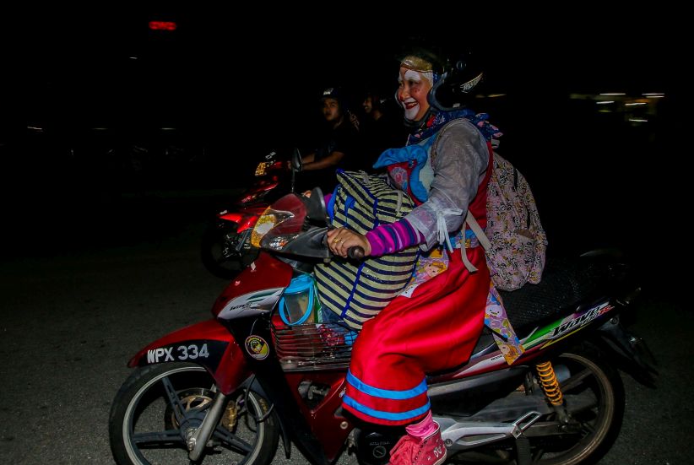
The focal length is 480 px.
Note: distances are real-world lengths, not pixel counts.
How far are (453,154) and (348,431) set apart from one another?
1.34 metres

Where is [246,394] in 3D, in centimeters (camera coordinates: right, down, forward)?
(-47, 76, 228)

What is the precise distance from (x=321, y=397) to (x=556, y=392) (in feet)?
3.90

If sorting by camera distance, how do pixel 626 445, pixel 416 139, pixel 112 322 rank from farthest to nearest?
pixel 112 322 > pixel 626 445 > pixel 416 139

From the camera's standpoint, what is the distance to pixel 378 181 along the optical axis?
210 centimetres

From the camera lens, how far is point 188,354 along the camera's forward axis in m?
2.19

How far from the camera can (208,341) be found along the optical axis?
2.20m

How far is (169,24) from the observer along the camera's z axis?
1528 centimetres

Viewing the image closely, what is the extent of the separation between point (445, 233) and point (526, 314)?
716 millimetres

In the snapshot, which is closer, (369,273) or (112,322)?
(369,273)

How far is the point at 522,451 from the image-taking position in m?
2.27

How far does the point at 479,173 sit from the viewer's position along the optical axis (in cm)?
201

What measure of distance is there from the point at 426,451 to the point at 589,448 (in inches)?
39.3

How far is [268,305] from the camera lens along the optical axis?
2079 mm

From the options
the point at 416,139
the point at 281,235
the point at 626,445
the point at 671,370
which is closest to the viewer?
the point at 281,235

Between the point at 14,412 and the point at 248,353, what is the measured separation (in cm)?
209

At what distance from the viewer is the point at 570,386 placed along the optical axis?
2489mm

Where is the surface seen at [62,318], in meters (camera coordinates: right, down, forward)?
(-2.67, 0.81, 4.67)

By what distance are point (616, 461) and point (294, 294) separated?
2.08 meters

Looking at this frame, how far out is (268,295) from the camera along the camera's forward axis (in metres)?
2.07

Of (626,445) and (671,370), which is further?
(671,370)

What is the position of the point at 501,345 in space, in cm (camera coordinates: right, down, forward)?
(70, 51, 216)

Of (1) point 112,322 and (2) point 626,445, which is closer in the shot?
(2) point 626,445
